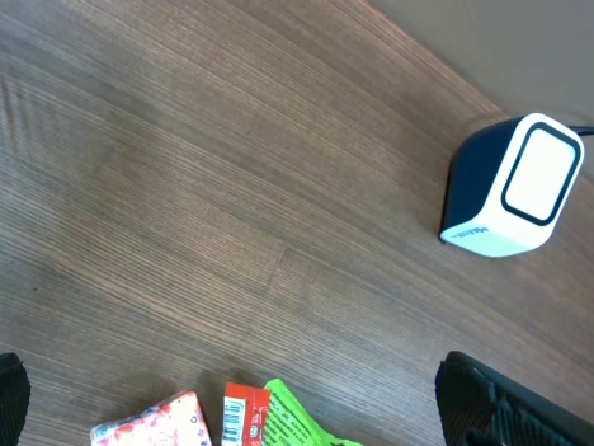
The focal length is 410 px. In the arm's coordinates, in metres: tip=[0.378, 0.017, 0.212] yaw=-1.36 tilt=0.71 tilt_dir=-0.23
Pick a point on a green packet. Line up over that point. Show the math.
Green packet: pixel (293, 437)
Spot straight below the gripper: (128, 322)
Offset right in the picture: about 0.126 m
Offset up in the picture: about -0.087 m
Picture right, in the arm's axes = (cos(yaw), sin(yaw)) = (cos(-1.36), sin(-1.36)) = (0.209, -0.978)
Picture up, in the arm's axes = (-sin(yaw), cos(yaw)) = (0.978, 0.209)
Move = offset right * picture right + offset up * picture up = 0.126 * (0.209, -0.978) + (-0.087) * (0.978, 0.209) = (-0.059, -0.141) m
Target = tip + move = (0.378, 0.017) + (-0.059, -0.141) = (0.319, -0.124) m
Distance to move = sqrt((-0.059)^2 + (-0.141)^2) = 0.153 m
Already lined up (within 0.02 m)? 0.153 >= 0.02, so no
